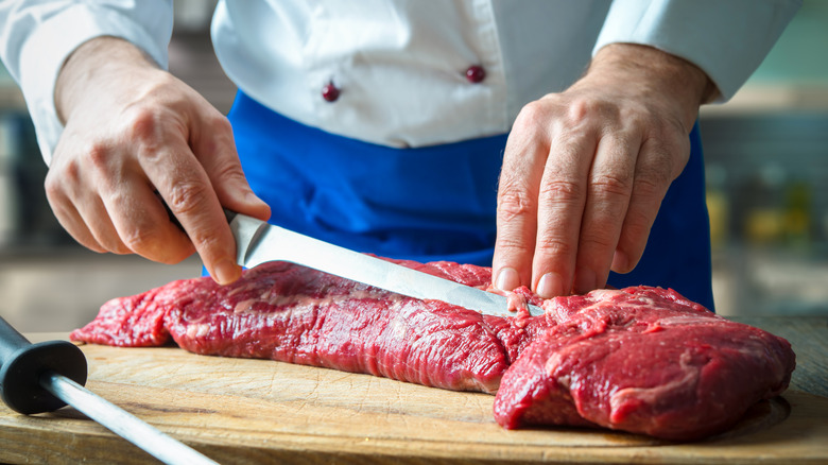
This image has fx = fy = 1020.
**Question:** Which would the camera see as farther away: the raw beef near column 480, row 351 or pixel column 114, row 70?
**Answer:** Pixel column 114, row 70 is further away.

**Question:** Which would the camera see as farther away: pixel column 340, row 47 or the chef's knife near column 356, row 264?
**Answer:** Pixel column 340, row 47 is further away.

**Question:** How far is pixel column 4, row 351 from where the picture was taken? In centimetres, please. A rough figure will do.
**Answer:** Pixel column 4, row 351 sits about 52 centimetres away.

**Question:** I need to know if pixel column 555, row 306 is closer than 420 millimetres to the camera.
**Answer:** no

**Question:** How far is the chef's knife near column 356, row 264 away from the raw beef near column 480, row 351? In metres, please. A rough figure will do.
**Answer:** Just about 0.09 metres.

